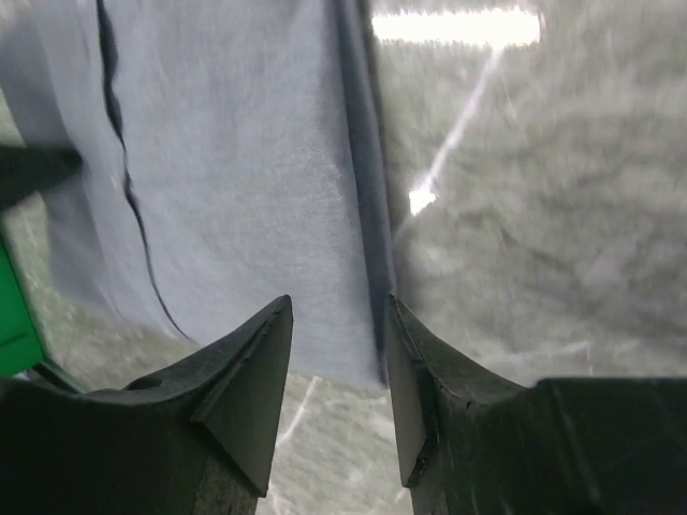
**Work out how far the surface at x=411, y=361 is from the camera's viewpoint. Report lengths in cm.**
Around 8.8 cm.

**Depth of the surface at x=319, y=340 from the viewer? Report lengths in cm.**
20.5 cm.

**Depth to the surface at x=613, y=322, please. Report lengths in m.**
Somewhere near 0.148 m.

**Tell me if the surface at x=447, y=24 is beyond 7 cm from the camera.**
yes

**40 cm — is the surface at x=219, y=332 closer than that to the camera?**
yes

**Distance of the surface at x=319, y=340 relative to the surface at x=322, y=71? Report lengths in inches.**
approx 4.7 in

